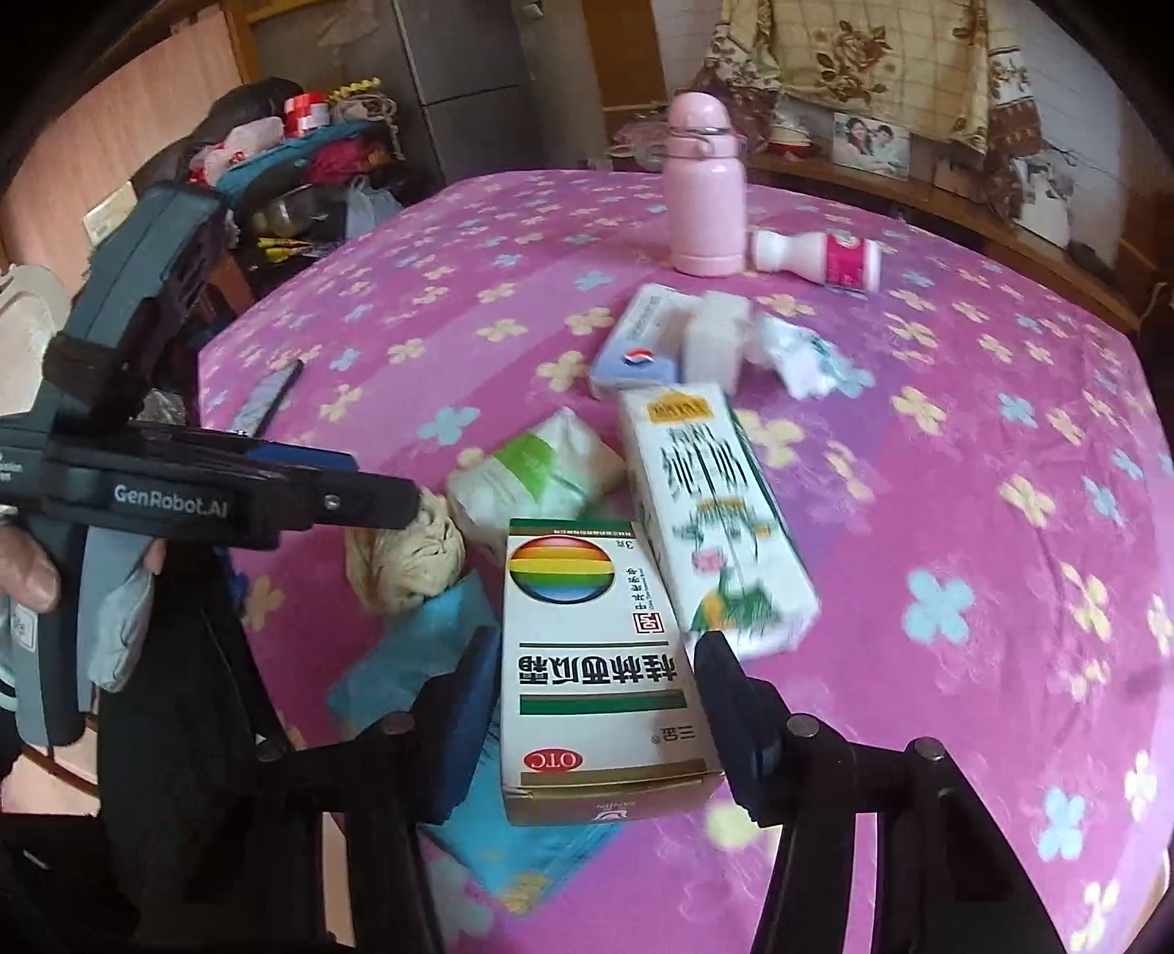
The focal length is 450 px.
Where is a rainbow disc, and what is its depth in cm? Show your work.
Position in the image: (561, 570)
Opposite edges: (508, 570), (613, 570)
Size in pixels = 613 - 508 = 105 px
Real size ≈ 3.2 cm
Distance = focal length · real size / size in pixels = 450 · 3.2 / 105 = 13.7 cm
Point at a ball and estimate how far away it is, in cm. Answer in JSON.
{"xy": [408, 562], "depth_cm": 16.0}
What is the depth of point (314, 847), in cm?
5.1
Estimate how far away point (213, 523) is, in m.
0.083
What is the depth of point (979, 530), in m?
0.163
